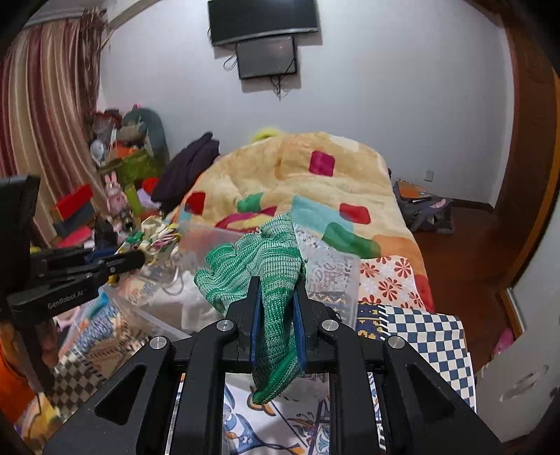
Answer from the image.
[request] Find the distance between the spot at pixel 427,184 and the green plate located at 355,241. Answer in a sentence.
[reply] I can't see the green plate here.
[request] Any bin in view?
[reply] Yes.
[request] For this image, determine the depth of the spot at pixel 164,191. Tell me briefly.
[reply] Roughly 82.6 cm.
